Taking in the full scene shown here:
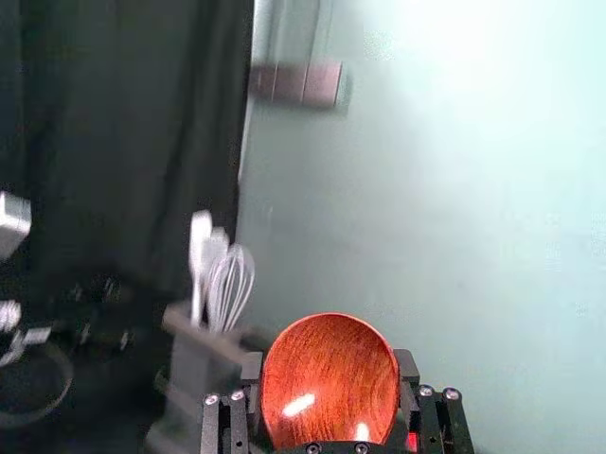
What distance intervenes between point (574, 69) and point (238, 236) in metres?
0.842

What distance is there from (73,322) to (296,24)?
0.822 metres

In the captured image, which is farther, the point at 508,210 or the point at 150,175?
the point at 150,175

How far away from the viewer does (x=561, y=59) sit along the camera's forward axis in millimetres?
649

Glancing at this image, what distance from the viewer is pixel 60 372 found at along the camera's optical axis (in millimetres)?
503

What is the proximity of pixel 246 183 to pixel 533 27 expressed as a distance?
724 mm

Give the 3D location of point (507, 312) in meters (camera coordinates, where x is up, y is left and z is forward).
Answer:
(-0.168, -0.405, 0.733)

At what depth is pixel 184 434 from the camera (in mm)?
424

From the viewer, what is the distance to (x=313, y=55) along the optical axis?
89.5 centimetres

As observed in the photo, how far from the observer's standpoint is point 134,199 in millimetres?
897

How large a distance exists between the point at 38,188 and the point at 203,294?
23.10 inches

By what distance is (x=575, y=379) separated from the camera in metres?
0.682

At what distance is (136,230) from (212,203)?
0.202m

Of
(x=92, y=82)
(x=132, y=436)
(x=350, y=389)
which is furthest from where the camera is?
(x=92, y=82)

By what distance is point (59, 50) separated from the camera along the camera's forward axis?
0.713 meters

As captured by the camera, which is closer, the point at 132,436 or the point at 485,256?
the point at 132,436

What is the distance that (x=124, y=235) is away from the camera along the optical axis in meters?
0.909

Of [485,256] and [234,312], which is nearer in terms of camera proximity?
[234,312]

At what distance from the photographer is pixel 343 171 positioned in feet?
2.910

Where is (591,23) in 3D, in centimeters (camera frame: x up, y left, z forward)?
(34.5, -48.6, 62.3)

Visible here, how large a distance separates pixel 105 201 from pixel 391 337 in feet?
2.396

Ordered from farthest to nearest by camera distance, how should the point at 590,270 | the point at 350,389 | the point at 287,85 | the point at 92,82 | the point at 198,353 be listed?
the point at 287,85 → the point at 92,82 → the point at 590,270 → the point at 198,353 → the point at 350,389

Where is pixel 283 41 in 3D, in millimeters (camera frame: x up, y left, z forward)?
(473, 47, 938)
